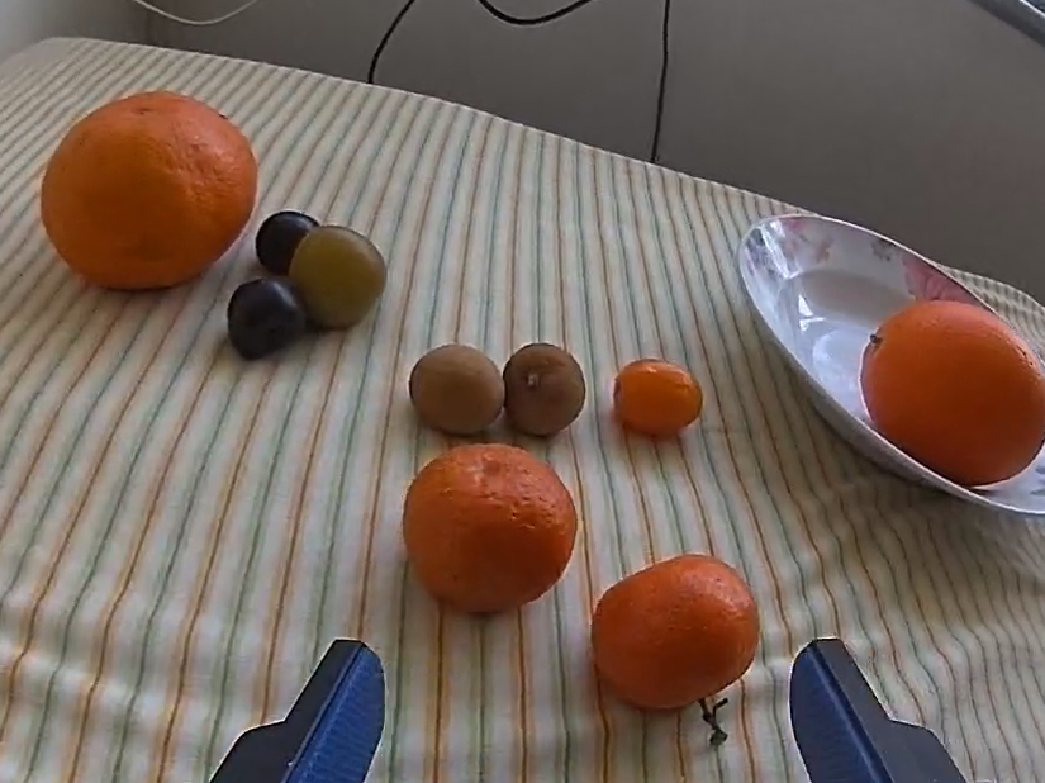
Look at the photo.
- Which way do you tap the tiny mandarin at (678, 629), left or right in this view, to close the gap between it and the large orange at (150, 183)?
- left
- Trimming the picture from its left side, which would disappear sooner: the large orange at (150, 183) or the tiny mandarin at (678, 629)?
- the large orange
- Trimming the image from the top edge downward, which of the tiny mandarin at (678, 629) or the large orange at (150, 183) stays visible longer?
- the tiny mandarin
- After a pan to centre the plate at (826, 285) that stops halfway, on which side of centre does the plate at (826, 285) remain, right or left?
- right
